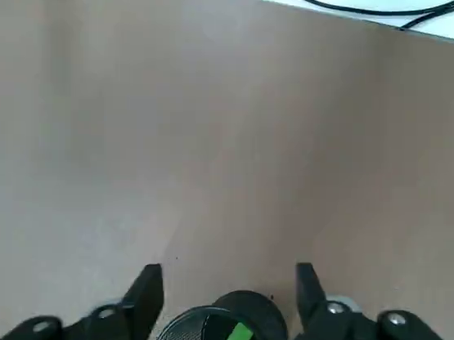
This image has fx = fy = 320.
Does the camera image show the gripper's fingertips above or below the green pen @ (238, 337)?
Above.

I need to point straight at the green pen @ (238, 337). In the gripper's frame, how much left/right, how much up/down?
0.1 centimeters to the left, 10.4 centimeters down.

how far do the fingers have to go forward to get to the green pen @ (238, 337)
Around 9.5 centimeters.

